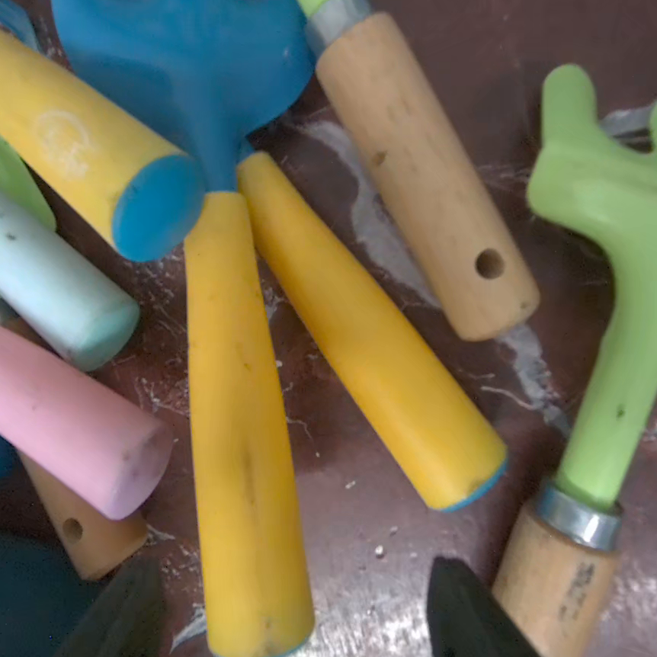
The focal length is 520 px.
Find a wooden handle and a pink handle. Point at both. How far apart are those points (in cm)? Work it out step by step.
Wooden handle: pixel (434, 193), depth ≈ 12.8 cm
Pink handle: pixel (63, 418), depth ≈ 13.5 cm
Gap across the image ≈ 10.9 cm
Depth gap = 13.5 − 12.8 = 0.7 cm
Straight-line distance = √(gap across the image² + depth gap²) = √(10.9² + 0.7²) = 10.9 cm
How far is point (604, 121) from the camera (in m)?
0.139
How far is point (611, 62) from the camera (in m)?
0.137
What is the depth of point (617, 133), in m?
0.138
